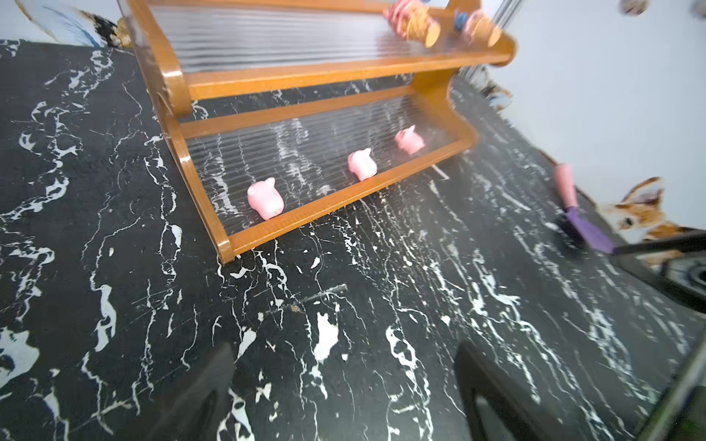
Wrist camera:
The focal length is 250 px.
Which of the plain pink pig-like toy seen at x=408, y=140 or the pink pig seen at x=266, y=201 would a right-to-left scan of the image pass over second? The pink pig
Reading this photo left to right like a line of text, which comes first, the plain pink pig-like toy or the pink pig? The pink pig
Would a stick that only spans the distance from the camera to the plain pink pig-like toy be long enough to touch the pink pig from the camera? Yes
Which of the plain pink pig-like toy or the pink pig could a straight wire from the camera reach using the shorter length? The pink pig
